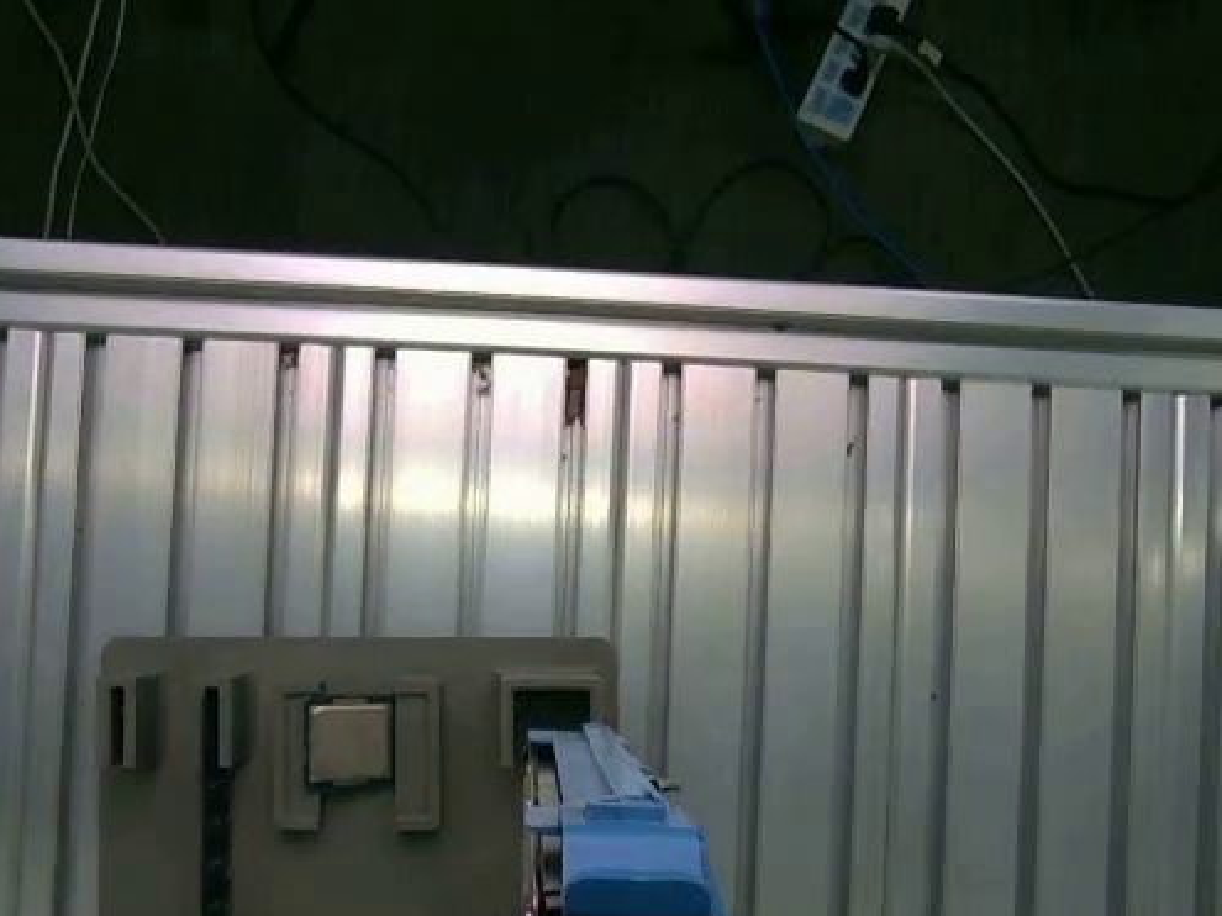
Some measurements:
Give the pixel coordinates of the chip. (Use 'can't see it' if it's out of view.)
x=346, y=744
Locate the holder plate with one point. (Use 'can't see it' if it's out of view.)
x=430, y=887
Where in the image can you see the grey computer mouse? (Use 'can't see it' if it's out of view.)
can't see it
